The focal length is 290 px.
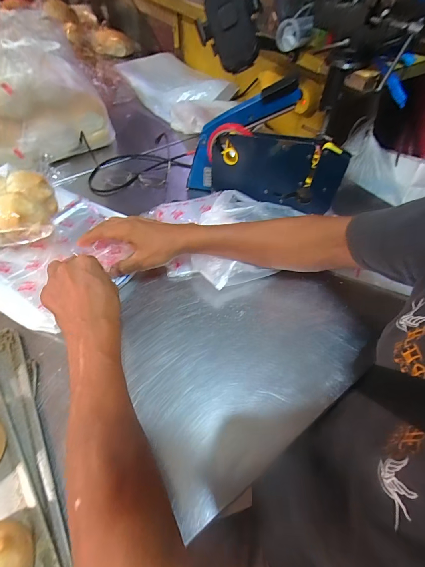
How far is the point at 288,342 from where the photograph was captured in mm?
393

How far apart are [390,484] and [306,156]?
15.62 inches

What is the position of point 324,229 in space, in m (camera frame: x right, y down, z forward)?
(0.150, -0.071, 0.383)

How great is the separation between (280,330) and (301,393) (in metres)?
0.09

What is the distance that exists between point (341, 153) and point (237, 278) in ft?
0.76

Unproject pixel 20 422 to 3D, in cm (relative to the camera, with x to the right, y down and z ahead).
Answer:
(-21.0, 15.2, 31.5)

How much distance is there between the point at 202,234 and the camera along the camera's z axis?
1.375 ft

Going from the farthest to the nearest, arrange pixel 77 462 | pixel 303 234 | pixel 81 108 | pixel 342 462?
1. pixel 81 108
2. pixel 303 234
3. pixel 342 462
4. pixel 77 462

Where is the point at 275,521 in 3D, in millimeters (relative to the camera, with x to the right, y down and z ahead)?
(90, 337, 408)

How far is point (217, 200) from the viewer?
50.4 cm

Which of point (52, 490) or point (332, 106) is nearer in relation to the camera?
point (52, 490)

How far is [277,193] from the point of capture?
49.7 cm

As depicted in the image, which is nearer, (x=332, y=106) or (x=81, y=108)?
(x=332, y=106)

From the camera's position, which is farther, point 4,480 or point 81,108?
point 81,108

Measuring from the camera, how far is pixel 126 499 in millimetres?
207

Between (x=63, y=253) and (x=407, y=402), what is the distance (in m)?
0.48

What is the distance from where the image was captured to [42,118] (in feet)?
1.72

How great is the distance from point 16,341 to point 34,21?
661 mm

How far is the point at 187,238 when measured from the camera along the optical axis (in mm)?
415

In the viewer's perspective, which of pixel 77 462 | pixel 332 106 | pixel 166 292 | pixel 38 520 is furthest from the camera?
pixel 332 106

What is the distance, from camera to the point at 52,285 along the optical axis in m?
0.34

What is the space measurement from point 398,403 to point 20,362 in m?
0.42

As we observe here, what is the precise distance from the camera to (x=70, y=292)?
327 millimetres
